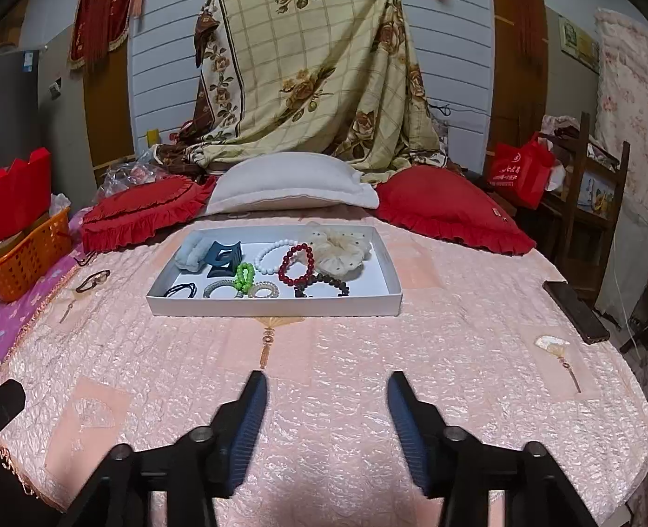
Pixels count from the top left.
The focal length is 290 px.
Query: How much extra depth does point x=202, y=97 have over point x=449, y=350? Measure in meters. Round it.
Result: 0.66 metres
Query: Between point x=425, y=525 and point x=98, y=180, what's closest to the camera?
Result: point x=425, y=525
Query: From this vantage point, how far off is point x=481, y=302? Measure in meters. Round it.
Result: 0.37 metres
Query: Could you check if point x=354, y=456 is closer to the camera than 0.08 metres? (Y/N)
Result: N
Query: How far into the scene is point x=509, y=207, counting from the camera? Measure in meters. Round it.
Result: 1.05 metres
